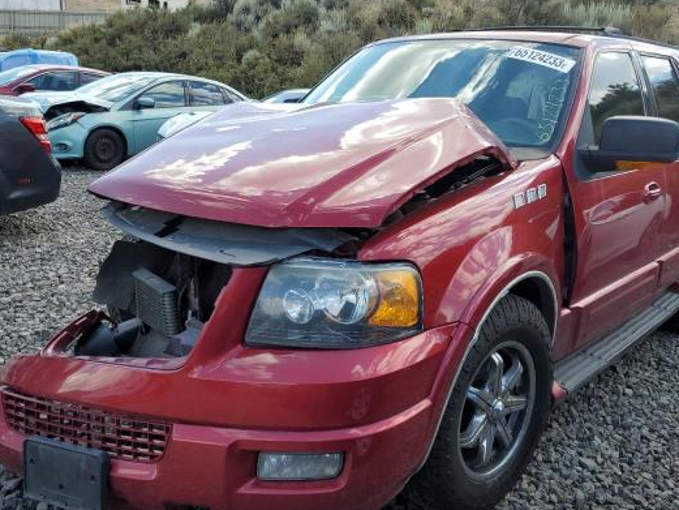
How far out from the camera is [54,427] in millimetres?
2121

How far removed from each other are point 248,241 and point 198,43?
21630 mm

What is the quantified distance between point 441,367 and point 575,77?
1781 mm

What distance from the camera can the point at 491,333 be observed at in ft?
7.57

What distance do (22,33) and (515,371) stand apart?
43768 mm

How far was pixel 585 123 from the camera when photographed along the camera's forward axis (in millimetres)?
3090

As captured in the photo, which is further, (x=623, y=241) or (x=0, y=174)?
(x=0, y=174)

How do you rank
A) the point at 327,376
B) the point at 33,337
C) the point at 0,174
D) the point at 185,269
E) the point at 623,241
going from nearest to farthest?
1. the point at 327,376
2. the point at 185,269
3. the point at 623,241
4. the point at 33,337
5. the point at 0,174

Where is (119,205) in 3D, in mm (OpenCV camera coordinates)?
(-804, -181, 2538)

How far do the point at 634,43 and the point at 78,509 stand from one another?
3.56 meters

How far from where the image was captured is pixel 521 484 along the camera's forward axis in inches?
112

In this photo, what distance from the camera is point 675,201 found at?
150 inches

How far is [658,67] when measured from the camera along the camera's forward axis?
13.1ft

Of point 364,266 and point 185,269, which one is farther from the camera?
point 185,269

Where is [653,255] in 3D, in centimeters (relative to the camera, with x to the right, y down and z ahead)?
(168, 0, 367)

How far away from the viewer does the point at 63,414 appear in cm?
210

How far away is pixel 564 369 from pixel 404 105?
138cm

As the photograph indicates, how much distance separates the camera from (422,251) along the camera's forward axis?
2106mm

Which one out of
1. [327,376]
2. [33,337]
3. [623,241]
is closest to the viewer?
[327,376]

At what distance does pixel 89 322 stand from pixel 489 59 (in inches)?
85.9

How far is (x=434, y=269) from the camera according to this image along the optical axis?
6.93ft

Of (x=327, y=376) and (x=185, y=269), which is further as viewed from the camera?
(x=185, y=269)

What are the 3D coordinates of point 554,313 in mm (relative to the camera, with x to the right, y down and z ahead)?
(865, 236, 2771)
